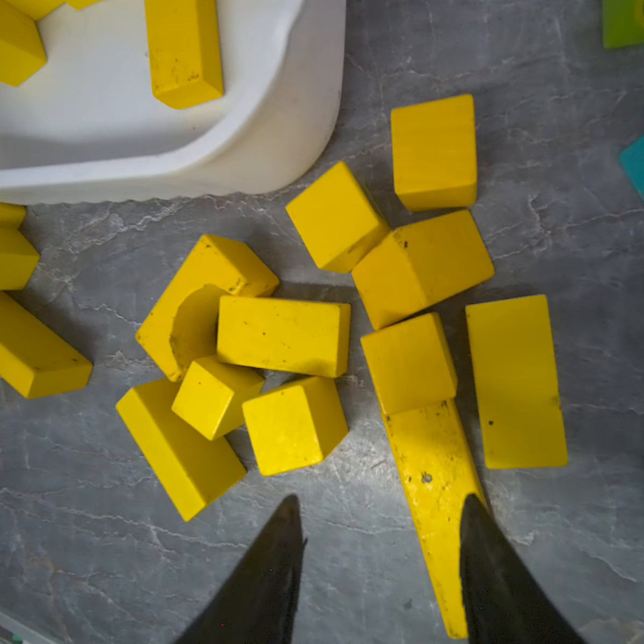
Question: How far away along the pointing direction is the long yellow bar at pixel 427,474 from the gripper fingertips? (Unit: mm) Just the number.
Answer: 42

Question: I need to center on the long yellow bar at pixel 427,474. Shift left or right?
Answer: right

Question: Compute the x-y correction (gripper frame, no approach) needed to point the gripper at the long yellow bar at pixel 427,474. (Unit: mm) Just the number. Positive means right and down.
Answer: (20, 32)

